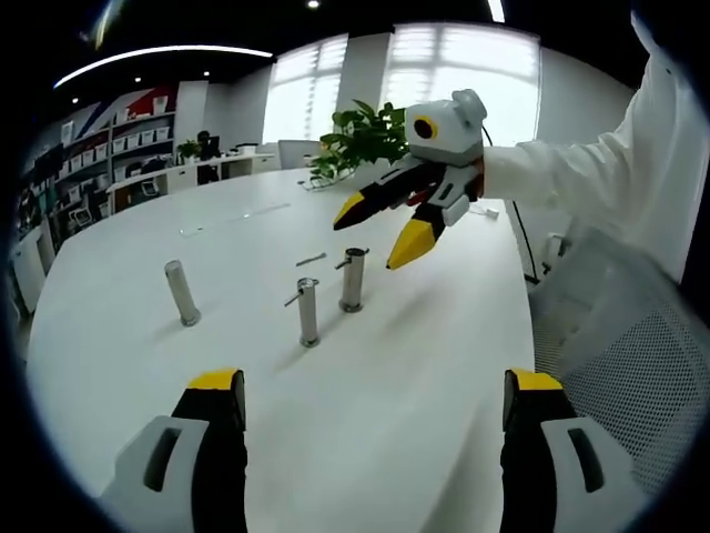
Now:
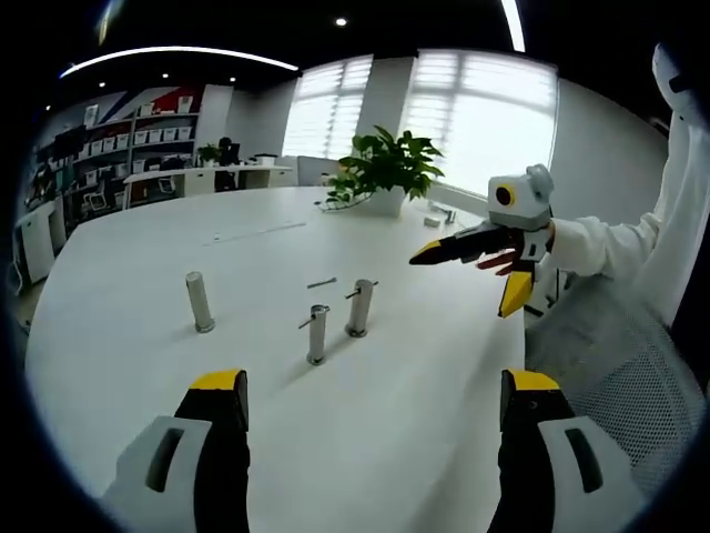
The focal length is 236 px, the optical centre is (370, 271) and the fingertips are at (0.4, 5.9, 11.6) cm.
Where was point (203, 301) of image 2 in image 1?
[185, 291]
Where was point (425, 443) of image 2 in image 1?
[436, 423]
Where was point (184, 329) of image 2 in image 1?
[170, 324]
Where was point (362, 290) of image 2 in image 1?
[353, 259]
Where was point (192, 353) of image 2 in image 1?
[180, 348]
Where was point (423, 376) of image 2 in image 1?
[427, 348]
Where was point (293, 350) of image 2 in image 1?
[284, 333]
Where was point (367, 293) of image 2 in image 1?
[359, 263]
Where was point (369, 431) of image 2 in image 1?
[375, 415]
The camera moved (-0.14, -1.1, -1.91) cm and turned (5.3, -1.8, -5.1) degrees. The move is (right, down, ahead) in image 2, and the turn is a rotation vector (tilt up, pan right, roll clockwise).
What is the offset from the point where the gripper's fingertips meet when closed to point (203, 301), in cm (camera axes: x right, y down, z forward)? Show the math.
In image 1: (185, 291)
Lens distortion: too large to triangulate
Depth by eye ~ 19.8 cm
Right of the camera ~ -17.4 cm
Down from the camera ~ 3.1 cm
Offset = (right, down, depth) - fingertips = (-17.4, 3.1, 19.8) - (0.4, 5.9, 11.6) = (-17.8, -2.8, 8.2) cm
Would the fingertips close on that exact spot? no
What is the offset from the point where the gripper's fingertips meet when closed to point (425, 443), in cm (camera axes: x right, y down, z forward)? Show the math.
In image 1: (436, 423)
Lens distortion: too large to triangulate
Depth by eye ~ 15.2 cm
Right of the camera ~ 4.5 cm
Down from the camera ~ 14.2 cm
Offset = (right, down, depth) - fingertips = (4.5, 14.2, 15.2) - (0.4, 5.9, 11.6) = (4.1, 8.3, 3.6) cm
Would the fingertips close on that exact spot? no
